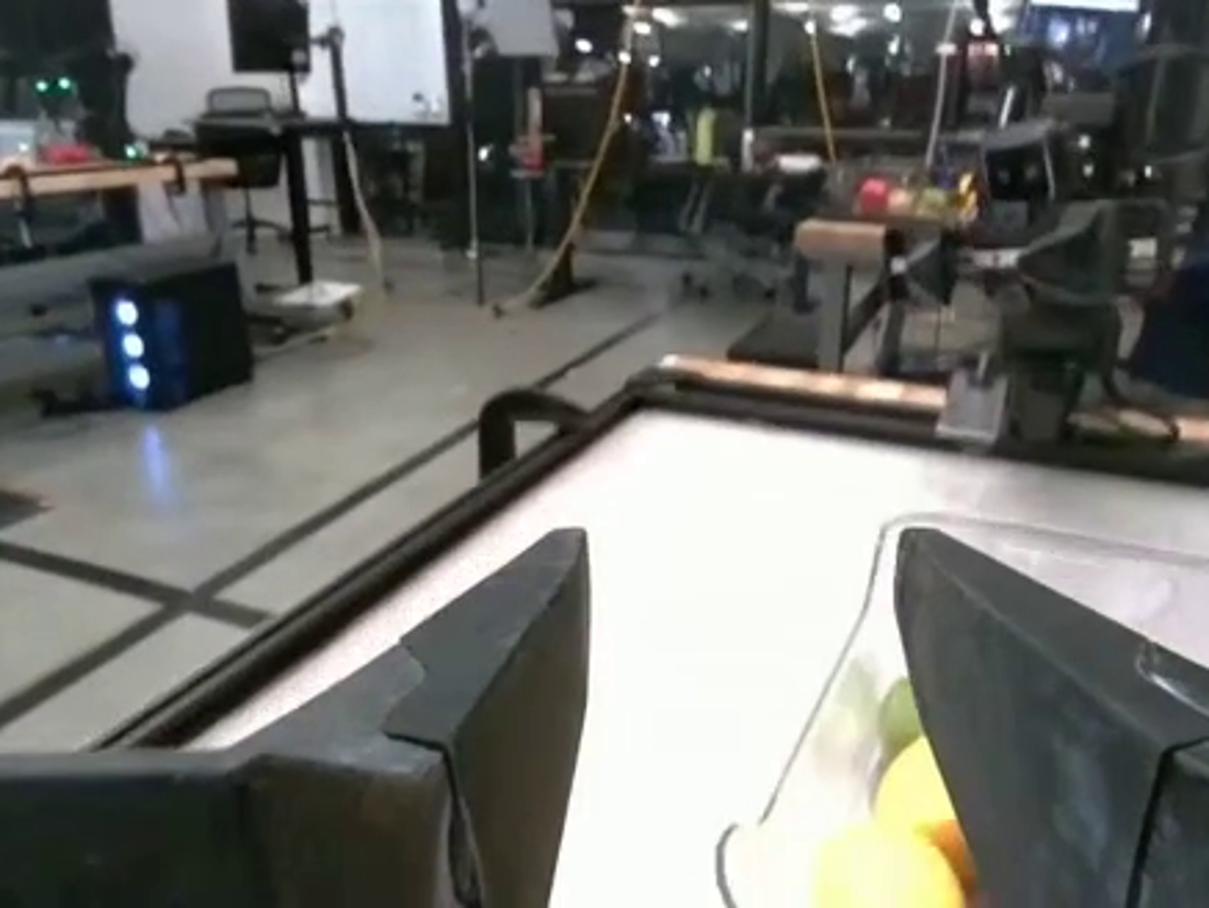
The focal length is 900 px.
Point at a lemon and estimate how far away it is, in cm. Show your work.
Location: (883, 867)
Opposite edges: (817, 865), (947, 865)
Span in pixels = 947 - 817 = 130 px
True span ≈ 4.4 cm
Depth = focal length × true span / span in pixels = 900 × 4.4 / 130 = 30.5 cm
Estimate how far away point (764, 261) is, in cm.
514.5
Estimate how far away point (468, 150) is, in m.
5.102
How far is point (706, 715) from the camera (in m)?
0.448
